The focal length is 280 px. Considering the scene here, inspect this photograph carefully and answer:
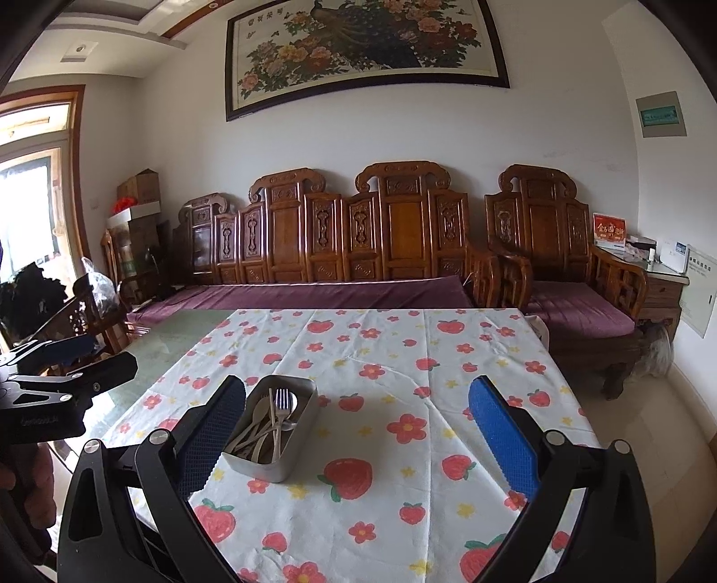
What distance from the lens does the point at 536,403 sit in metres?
0.432

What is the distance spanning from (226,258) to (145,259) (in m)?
0.694

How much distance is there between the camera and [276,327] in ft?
2.773

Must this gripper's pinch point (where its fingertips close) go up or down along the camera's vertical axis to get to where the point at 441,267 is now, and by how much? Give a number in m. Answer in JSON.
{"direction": "up", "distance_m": 0.229}

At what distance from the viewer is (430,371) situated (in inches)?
23.01

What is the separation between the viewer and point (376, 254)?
4.907 ft

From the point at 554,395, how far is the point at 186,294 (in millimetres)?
1958

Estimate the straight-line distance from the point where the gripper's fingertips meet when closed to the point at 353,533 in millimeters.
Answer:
300

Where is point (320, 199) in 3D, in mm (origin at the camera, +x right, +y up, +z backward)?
(-209, 595, -1514)

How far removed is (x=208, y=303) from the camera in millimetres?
1421

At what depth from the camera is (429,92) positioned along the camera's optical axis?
46.85 inches

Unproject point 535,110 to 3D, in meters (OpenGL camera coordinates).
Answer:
(1.050, 1.127, -1.063)

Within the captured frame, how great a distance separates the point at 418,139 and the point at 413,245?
0.615m

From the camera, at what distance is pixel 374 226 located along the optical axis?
147.6cm

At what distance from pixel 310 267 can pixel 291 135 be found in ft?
2.771

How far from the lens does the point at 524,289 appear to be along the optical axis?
33.48 inches

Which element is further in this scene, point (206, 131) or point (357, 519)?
point (206, 131)

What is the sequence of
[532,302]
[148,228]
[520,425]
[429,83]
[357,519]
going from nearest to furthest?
1. [520,425]
2. [357,519]
3. [532,302]
4. [429,83]
5. [148,228]

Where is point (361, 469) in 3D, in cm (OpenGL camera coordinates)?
(0.7, -25.7, -37.2)

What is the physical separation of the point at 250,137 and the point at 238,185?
0.337 meters

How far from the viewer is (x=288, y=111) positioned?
137.9 centimetres

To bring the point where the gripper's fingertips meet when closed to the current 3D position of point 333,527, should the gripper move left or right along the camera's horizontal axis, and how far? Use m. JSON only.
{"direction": "left", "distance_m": 0.033}

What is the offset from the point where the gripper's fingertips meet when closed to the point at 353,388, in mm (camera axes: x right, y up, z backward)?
(-8, -142, -427)

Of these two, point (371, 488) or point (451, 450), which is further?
point (451, 450)

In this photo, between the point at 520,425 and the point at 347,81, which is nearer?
the point at 520,425

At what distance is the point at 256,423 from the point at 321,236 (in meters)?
1.251

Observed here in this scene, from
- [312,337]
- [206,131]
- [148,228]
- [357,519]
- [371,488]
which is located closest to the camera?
[357,519]
